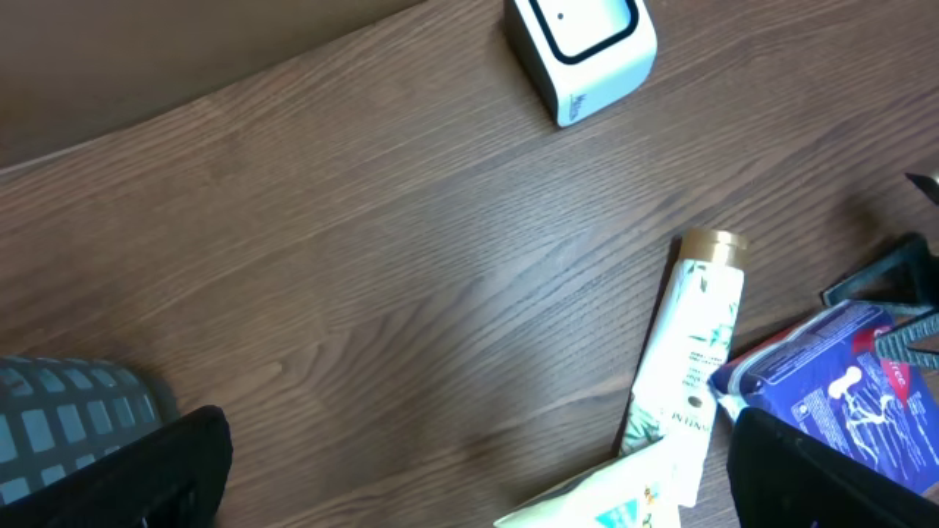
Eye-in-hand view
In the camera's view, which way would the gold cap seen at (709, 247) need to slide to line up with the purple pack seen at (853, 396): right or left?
Right

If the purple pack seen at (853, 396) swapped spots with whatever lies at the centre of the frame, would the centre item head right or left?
Right

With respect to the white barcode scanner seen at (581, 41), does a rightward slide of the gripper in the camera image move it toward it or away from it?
Toward it

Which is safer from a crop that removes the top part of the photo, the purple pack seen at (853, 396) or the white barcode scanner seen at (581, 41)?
The purple pack

